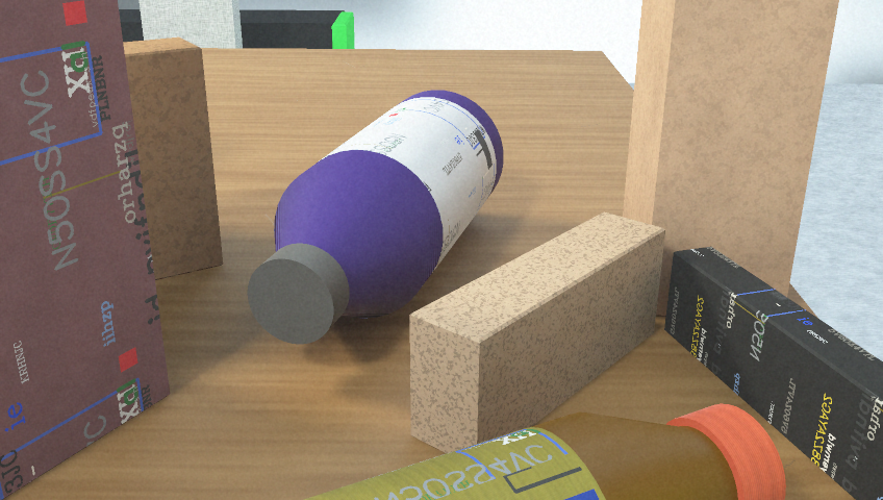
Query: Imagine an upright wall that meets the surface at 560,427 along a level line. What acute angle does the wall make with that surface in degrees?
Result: 73
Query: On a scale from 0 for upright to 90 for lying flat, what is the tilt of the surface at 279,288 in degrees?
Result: 0
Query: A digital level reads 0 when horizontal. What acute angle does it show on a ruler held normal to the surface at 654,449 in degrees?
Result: 61
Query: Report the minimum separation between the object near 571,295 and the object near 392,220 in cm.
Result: 3.5
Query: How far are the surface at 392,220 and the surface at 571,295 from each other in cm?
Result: 7.1
